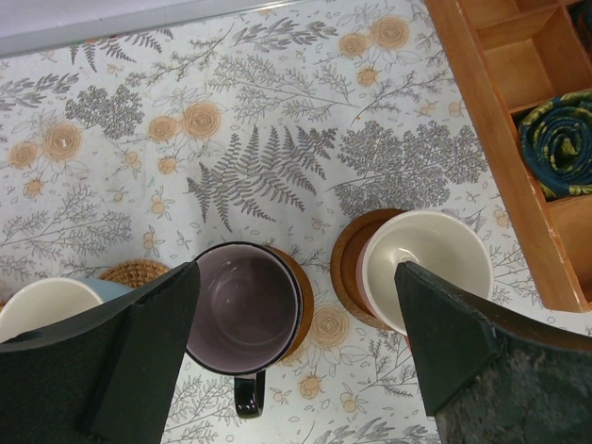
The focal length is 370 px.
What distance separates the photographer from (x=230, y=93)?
1.243 feet

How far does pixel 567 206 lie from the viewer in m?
0.338

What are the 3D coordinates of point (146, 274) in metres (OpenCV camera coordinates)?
(-0.140, 0.050, 0.346)

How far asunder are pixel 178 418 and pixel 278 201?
0.711ft

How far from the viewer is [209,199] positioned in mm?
361

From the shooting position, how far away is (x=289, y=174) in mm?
361

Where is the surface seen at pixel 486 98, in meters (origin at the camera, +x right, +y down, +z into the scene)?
(0.172, -0.111, 0.328)

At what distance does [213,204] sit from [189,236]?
39 mm

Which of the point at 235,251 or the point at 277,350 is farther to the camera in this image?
the point at 235,251

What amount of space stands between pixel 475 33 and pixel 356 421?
36.1 cm

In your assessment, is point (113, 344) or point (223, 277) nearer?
point (113, 344)

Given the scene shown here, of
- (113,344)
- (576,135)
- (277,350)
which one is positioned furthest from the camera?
(576,135)

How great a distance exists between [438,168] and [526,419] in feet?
1.038

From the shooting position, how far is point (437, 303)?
0.106 meters

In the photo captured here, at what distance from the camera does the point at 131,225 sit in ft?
1.182

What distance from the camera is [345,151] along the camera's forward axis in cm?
36.2

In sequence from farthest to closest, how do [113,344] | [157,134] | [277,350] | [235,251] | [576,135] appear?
1. [157,134]
2. [576,135]
3. [235,251]
4. [277,350]
5. [113,344]

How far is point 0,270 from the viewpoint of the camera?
1.177ft

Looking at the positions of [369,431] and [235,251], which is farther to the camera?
[369,431]

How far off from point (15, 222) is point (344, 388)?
358mm

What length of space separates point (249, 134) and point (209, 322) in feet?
0.606

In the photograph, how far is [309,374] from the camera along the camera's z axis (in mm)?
328

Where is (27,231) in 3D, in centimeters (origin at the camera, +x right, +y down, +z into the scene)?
(-26.6, 0.9, 36.4)
